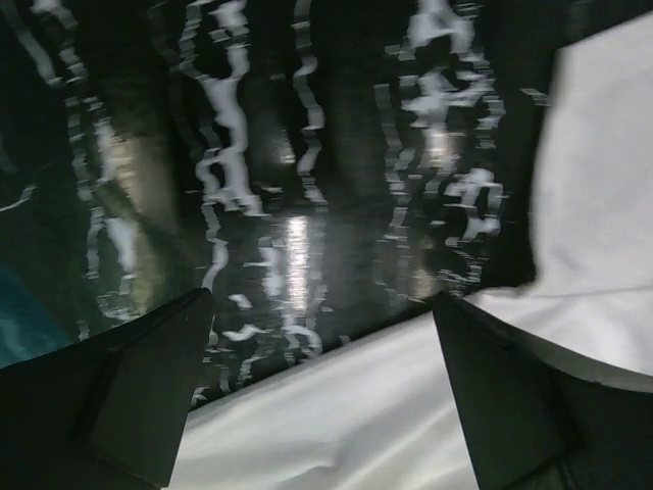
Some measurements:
Input: From where the camera stands, is pixel (432, 450) or pixel (344, 168) closer?
Output: Pixel (344, 168) is in front.
Input: Could you check which is nearer to the camera, pixel (144, 60) or pixel (421, 201)?
Output: The nearer one is pixel (144, 60).
Input: So how far away from us is pixel (629, 164) in this picture? Measure in millimetres.
Output: Depth: 236 mm.
Input: Distance of pixel (560, 149) from the lens? Measure in millimetres.
Output: Close to 221 mm.
Input: From where this photo was taken, how far away is pixel (411, 169)? Measure in millimetres.
Output: Pixel (411, 169) sits about 205 mm away.
